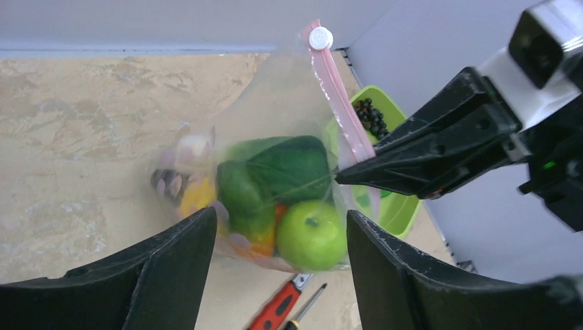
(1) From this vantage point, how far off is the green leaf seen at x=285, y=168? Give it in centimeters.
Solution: 27.2 centimeters
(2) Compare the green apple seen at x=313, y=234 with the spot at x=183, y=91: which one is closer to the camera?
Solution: the green apple seen at x=313, y=234
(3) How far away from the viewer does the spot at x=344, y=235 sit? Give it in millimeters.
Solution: 287 millimeters
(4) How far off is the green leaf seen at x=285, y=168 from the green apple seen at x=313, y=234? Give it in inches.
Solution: 2.7 inches
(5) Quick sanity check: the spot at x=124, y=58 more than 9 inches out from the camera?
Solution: yes
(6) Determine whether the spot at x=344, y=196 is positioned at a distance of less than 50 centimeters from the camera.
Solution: yes
